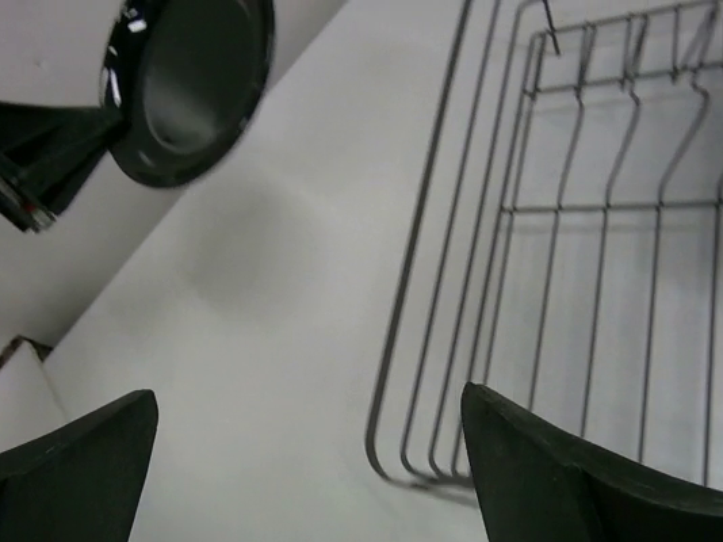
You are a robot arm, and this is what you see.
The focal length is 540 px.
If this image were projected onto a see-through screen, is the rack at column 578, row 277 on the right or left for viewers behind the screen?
Left

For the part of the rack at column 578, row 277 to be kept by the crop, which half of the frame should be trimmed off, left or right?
Left

